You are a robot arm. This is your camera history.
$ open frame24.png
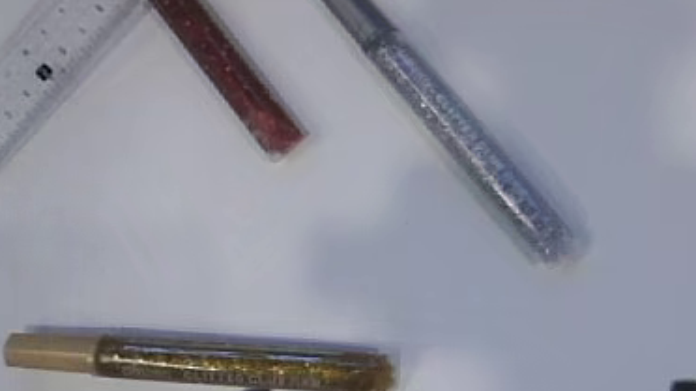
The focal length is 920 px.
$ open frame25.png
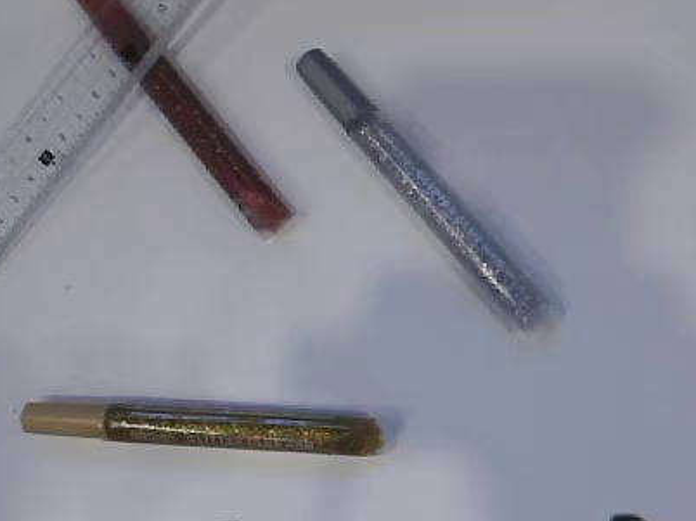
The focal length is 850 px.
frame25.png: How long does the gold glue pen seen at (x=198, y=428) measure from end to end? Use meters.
Roughly 0.133 m
